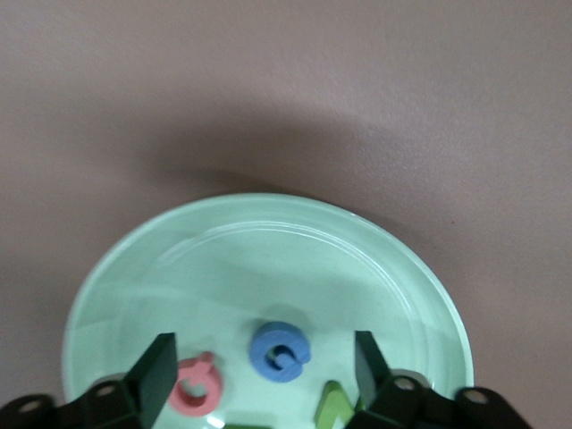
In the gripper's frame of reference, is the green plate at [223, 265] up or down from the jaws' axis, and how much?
3.3 cm up
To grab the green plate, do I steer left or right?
left
